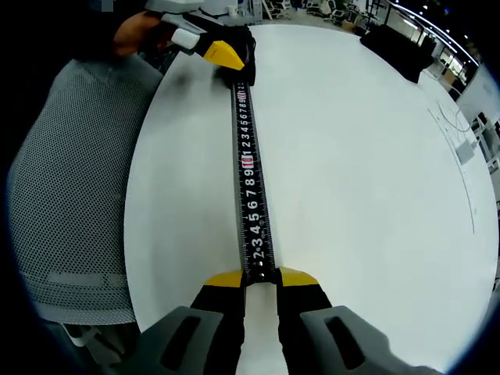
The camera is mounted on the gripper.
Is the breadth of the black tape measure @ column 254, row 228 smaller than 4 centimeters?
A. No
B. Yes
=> B
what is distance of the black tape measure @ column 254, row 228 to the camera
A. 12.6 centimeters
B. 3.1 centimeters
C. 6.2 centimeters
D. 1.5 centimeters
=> A
